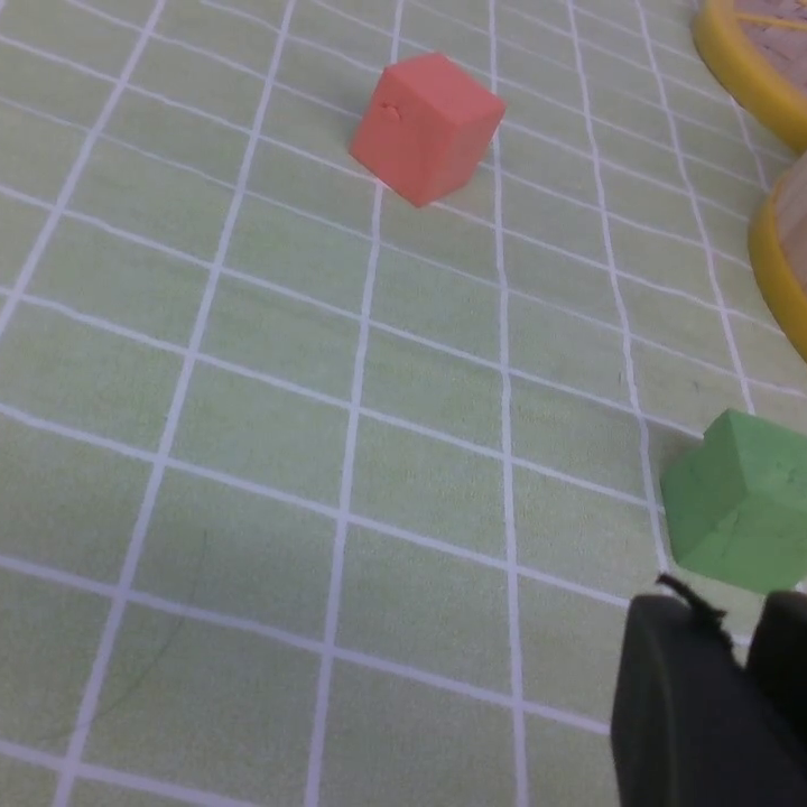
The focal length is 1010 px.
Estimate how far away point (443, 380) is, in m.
0.307
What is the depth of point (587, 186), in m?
0.425
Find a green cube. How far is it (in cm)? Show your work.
Position in the image: (757, 500)
Endpoints: (729, 583), (787, 428)
Size in the image = √((787 − 729)² + (583 − 428)²) = 165 px
Real size ≈ 4.8 cm
Distance = focal length × real size / size in the image = 1010 × 4.8 / 165 = 29.4 cm
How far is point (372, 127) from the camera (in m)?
0.361
